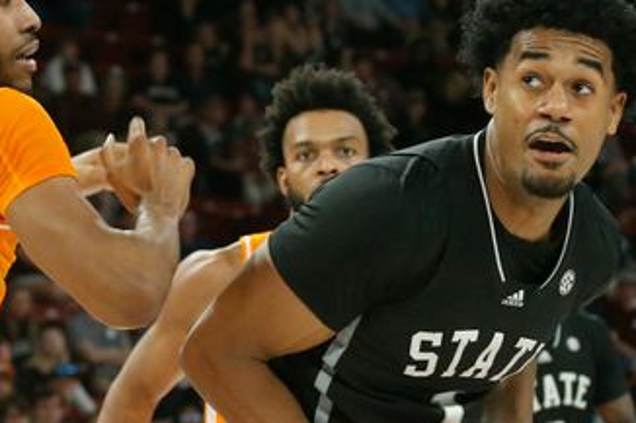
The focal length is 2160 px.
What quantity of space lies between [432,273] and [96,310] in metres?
0.70

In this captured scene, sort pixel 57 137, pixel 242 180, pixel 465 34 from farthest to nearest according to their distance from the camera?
pixel 242 180, pixel 465 34, pixel 57 137

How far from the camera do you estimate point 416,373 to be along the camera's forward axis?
14.1ft

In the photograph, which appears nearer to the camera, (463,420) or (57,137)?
(57,137)

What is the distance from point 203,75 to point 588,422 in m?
11.1

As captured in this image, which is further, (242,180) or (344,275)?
(242,180)

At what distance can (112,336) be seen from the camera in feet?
48.2

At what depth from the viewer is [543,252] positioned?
4347 millimetres

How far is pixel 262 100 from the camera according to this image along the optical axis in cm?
1896

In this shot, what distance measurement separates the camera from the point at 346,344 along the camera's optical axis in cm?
429

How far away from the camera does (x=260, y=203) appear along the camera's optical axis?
17.6m

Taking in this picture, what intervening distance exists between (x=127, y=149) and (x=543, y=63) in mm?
886

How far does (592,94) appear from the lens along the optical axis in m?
4.38

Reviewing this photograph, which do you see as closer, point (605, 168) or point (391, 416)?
point (391, 416)

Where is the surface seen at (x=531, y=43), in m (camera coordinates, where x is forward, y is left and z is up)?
(4.40, -0.43, 0.34)

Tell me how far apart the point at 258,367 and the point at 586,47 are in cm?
94

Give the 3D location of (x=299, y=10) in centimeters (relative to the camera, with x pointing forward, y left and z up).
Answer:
(2060, 18, 190)

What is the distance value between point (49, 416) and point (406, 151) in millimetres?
8894

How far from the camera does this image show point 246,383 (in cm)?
413

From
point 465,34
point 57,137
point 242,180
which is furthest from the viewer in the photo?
point 242,180

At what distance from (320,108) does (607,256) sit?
5.85ft

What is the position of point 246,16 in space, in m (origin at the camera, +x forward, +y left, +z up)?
(19.55, 0.64, 1.75)

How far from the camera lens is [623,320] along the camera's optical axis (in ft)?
58.6
